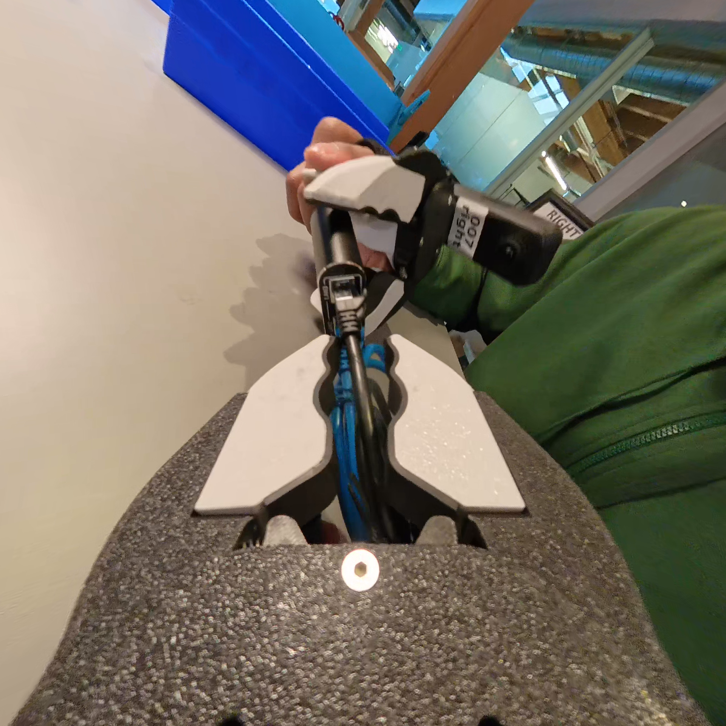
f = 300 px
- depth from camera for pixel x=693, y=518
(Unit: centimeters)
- Around 20.1 centimeters.
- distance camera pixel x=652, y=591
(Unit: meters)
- I'd say 0.206 meters.
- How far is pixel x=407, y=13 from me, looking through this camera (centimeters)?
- I'd say 476.7 centimeters.
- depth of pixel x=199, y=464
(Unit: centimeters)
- Depth: 7.1 centimeters.
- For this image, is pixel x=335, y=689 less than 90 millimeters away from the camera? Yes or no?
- yes
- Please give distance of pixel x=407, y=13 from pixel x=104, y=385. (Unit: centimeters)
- Best guess: 722.0 centimeters.
